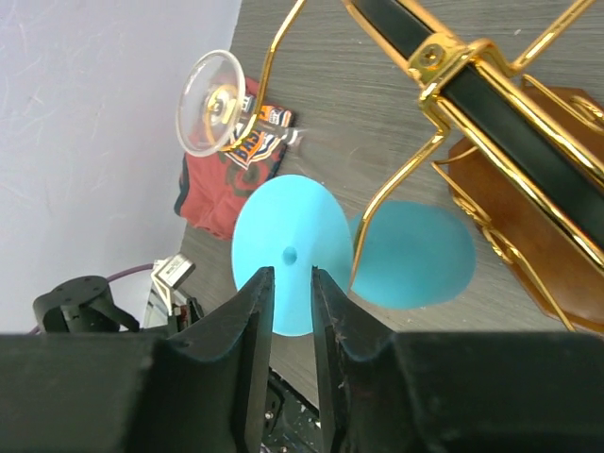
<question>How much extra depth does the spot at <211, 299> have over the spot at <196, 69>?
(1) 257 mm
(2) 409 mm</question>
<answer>(2) 409 mm</answer>
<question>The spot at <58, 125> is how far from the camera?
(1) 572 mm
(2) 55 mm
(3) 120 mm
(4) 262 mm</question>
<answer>(1) 572 mm</answer>
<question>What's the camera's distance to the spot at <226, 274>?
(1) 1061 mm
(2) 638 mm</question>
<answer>(2) 638 mm</answer>
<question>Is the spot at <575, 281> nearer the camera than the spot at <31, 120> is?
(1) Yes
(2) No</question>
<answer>(1) Yes</answer>
